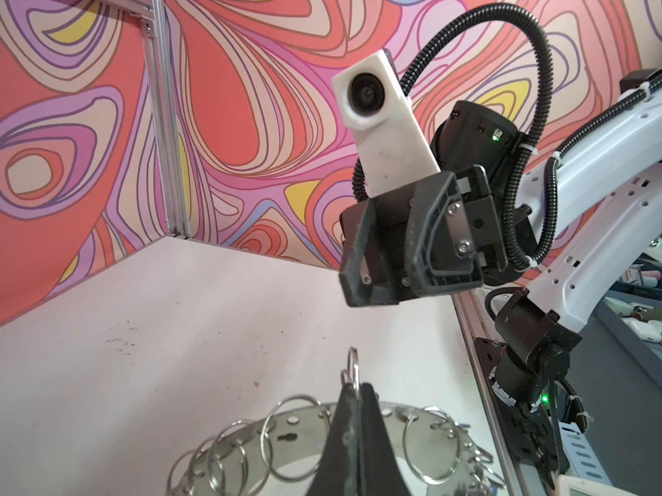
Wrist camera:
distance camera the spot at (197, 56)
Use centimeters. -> 62.2 centimeters
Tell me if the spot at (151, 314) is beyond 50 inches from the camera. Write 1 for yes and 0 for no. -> 0
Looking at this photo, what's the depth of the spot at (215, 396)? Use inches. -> 14.9 inches
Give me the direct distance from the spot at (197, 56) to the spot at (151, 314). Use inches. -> 20.0 inches
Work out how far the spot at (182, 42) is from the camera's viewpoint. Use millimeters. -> 620 millimeters
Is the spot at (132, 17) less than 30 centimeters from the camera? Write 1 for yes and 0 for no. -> 0
